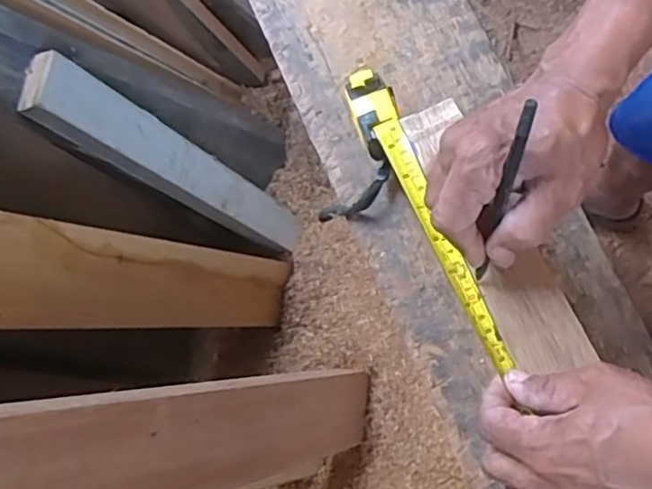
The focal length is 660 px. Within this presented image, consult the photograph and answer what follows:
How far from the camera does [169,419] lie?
603 mm

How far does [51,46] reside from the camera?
78.2 centimetres

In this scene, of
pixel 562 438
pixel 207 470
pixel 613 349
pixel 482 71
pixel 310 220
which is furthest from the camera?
pixel 310 220

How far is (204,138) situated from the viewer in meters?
0.964

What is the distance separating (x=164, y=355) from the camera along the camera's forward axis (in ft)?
3.063

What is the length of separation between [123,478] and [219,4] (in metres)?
0.753

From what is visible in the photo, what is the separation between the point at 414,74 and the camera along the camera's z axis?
23.42 inches

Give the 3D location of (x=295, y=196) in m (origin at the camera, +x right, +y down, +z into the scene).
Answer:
(-0.051, -0.082, 1.115)

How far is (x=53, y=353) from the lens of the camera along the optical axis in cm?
77.1

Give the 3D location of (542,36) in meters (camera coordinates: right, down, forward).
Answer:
(0.405, -0.390, 1.207)

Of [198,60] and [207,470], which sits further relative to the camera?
[198,60]

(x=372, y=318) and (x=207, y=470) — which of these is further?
(x=372, y=318)

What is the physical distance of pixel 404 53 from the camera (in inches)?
23.63

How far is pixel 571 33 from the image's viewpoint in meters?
0.393

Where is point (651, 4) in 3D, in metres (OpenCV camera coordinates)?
(0.184, -0.136, 0.361)

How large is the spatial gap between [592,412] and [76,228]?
526mm

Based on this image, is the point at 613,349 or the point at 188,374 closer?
the point at 613,349

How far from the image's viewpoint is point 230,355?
101.5 centimetres

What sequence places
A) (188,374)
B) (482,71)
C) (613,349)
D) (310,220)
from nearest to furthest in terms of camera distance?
(613,349), (482,71), (188,374), (310,220)

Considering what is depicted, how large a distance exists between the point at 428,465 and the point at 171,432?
0.416 m

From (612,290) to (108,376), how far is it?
0.608 meters

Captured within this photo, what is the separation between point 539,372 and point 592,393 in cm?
6.1

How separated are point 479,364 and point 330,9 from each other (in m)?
0.352
